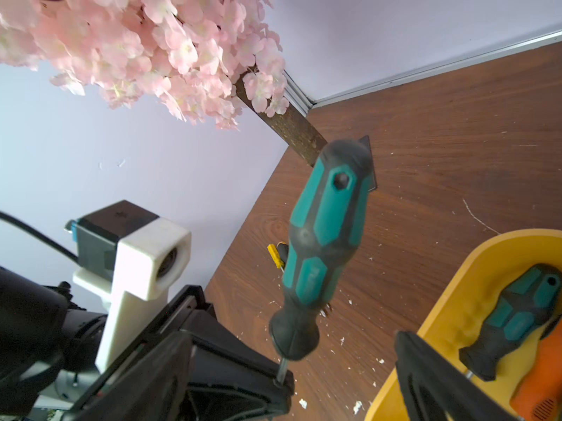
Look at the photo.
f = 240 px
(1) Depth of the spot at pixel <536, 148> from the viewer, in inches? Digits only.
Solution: 10.5
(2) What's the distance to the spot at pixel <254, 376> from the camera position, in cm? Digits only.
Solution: 14.2
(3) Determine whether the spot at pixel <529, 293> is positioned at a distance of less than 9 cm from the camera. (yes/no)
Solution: No.
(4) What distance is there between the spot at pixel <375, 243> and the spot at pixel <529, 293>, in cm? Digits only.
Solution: 18.4
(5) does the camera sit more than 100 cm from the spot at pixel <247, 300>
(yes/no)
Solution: No.
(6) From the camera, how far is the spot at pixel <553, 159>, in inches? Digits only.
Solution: 9.9
